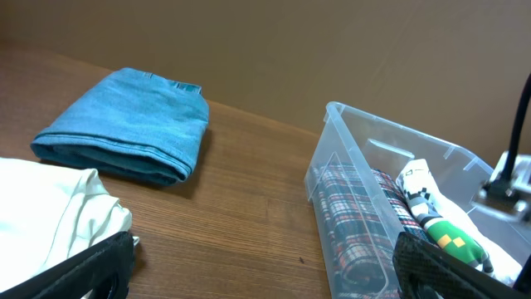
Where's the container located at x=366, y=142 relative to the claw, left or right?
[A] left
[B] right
B

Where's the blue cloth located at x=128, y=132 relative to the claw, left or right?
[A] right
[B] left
B

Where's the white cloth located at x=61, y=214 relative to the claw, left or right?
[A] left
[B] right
A

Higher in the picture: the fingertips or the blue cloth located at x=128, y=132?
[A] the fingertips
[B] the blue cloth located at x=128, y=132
B

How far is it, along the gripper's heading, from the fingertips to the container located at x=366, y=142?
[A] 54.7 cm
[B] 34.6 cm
B

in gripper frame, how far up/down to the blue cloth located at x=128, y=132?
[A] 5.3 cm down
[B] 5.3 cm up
A

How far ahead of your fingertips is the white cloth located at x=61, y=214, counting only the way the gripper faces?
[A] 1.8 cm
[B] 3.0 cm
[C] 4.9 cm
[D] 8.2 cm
D

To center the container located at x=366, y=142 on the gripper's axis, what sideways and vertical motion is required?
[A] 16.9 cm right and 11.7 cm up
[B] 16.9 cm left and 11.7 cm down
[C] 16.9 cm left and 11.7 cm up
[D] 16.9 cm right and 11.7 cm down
D

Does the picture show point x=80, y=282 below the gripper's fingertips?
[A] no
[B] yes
B

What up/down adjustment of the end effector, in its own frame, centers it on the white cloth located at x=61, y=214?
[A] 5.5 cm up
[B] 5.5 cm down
B

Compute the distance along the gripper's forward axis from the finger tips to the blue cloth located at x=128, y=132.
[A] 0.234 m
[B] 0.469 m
A

